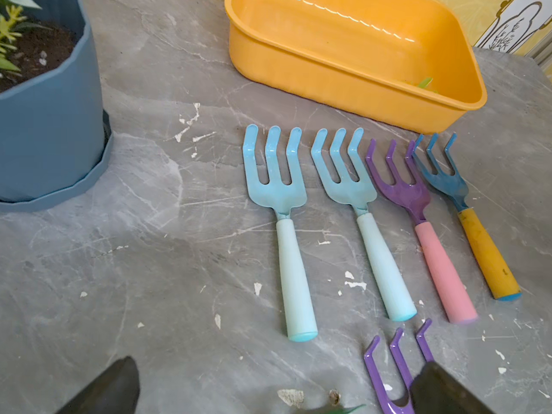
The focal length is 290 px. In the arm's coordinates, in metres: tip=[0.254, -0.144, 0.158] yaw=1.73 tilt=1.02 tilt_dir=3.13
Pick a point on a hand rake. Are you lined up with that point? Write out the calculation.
Hand rake: pixel (352, 192)
Going straight down, the gripper lands at: (220, 385)
Gap right in the picture ≈ 0.135 m
Gap up in the picture ≈ 0.181 m
Picture right, in the arm's axes = (cos(yaw), sin(yaw)) = (cos(1.73), sin(1.73)) = (-0.159, 0.987)
Picture up, in the arm's axes = (-sin(yaw), cos(yaw)) = (-0.987, -0.159)
Move = gap right · picture right + gap up · picture up = 0.135 · (-0.159, 0.987) + 0.181 · (-0.987, -0.159) = (-0.200, 0.104) m
Goal = tip + move = (0.254, -0.144) + (-0.200, 0.104) = (0.054, -0.040) m
Distance to move = √((-0.200)² + 0.104²) = 0.225 m
Lined up (within 0.02 m)? 0.225 ≥ 0.02, so no
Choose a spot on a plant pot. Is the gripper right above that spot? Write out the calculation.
Plant pot: pixel (19, 144)
Going straight down, the gripper lands at: (220, 385)
Gap right in the picture ≈ -0.141 m
Gap up in the picture ≈ 0.118 m
Picture right, in the arm's axes = (cos(yaw), sin(yaw)) = (cos(1.73), sin(1.73)) = (-0.159, 0.987)
Picture up, in the arm's axes = (-sin(yaw), cos(yaw)) = (-0.987, -0.159)
Move = gap right · picture right + gap up · picture up = -0.141 · (-0.159, 0.987) + 0.118 · (-0.987, -0.159) = (-0.094, -0.158) m
Goal = tip + move = (0.254, -0.144) + (-0.094, -0.158) = (0.160, -0.302) m
Distance to move = √((-0.094)² + (-0.158)²) = 0.184 m
Lined up (within 0.02 m)? 0.184 ≥ 0.02, so no
